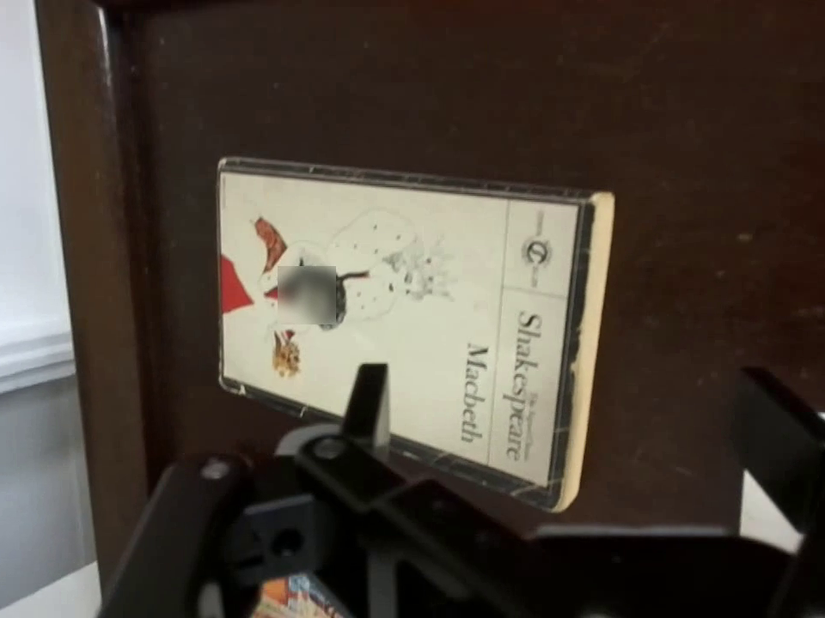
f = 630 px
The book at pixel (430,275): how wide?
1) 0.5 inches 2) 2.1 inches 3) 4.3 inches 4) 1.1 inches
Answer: 3) 4.3 inches
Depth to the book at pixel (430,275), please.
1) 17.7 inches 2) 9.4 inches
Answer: 2) 9.4 inches
